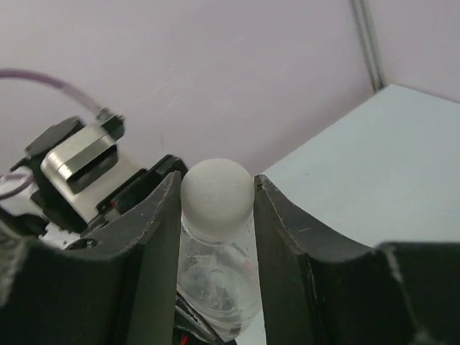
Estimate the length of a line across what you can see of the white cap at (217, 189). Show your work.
Real size ≈ 3.5 cm
Opposite edges: (217, 158), (217, 242)
Apparent size = 242 − 158 = 84 px
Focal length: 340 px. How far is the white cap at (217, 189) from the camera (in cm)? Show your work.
Depth = focal length × real size / apparent size = 340 × 3.5 / 84 = 14.2 cm
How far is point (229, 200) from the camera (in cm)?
13.7
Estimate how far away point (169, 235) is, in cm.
10.1
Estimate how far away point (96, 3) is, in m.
0.670
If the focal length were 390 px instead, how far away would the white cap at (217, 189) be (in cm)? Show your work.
Depth = focal length × real size / apparent size = 390 × 3.5 / 84 = 16.2 cm
